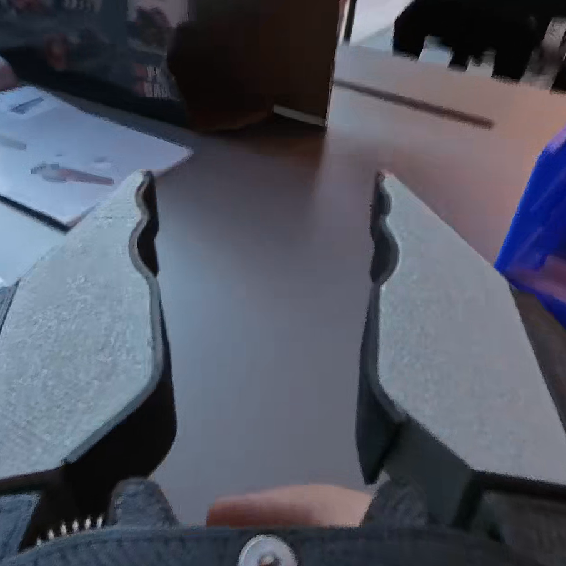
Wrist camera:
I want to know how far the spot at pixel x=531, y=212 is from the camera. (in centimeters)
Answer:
21.1 cm
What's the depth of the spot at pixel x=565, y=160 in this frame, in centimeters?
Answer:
22.5 cm
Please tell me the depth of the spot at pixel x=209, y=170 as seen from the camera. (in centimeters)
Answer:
36.1 cm
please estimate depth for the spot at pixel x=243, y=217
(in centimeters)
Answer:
32.1 cm
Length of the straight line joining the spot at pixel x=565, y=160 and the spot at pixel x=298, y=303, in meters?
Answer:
0.142 m
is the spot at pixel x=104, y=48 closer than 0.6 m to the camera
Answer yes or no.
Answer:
yes
